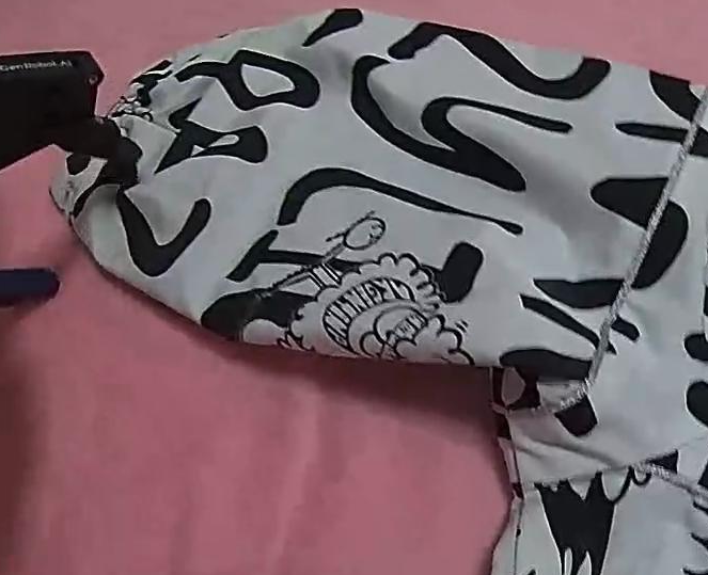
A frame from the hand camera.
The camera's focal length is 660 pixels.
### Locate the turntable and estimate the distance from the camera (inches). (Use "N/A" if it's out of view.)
N/A

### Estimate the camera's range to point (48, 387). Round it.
~13 in.

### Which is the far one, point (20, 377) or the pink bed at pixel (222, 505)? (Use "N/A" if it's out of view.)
Point (20, 377).

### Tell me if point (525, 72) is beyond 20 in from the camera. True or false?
False.

